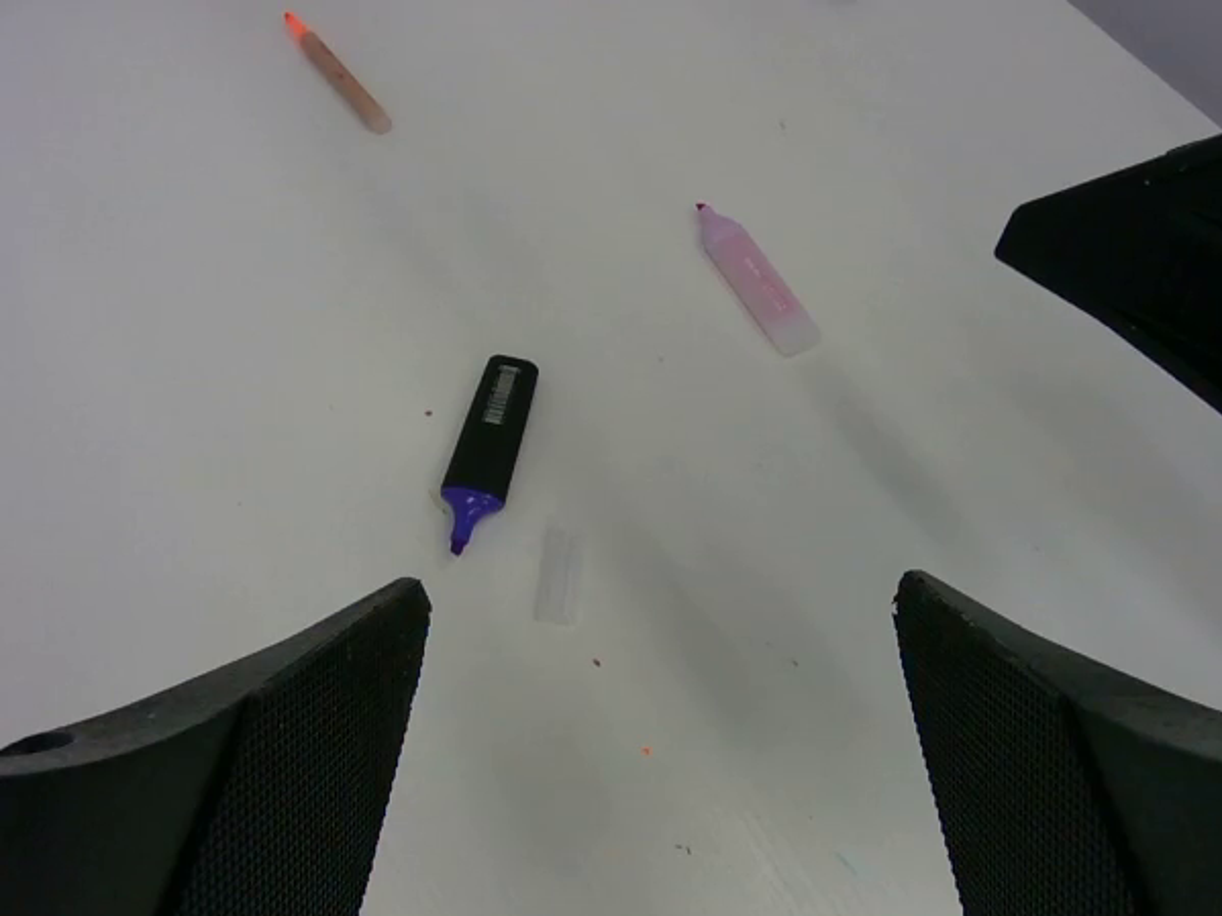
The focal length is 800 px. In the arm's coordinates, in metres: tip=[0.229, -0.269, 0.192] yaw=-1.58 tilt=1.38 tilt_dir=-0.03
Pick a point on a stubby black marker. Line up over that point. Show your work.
Stubby black marker: at (490, 429)
Where the gripper would land: (593, 764)
Error right in the image ~ -0.051 m
Error up in the image ~ 0.136 m
Image right, in the arm's axes = (cos(yaw), sin(yaw)) = (cos(-1.58), sin(-1.58)) = (-0.009, -1.000)
Image up, in the arm's axes = (-sin(yaw), cos(yaw)) = (1.000, -0.009)
Move = error right * image right + error up * image up = -0.051 * (-0.009, -1.000) + 0.136 * (1.000, -0.009) = (0.136, 0.050) m
Goal = tip + move = (0.229, -0.269) + (0.136, 0.050) = (0.365, -0.219) m
Distance to move = sqrt(0.136**2 + 0.050**2) = 0.145 m
Lined up to begin with (within 0.02 m)? 0.145 >= 0.02, so no
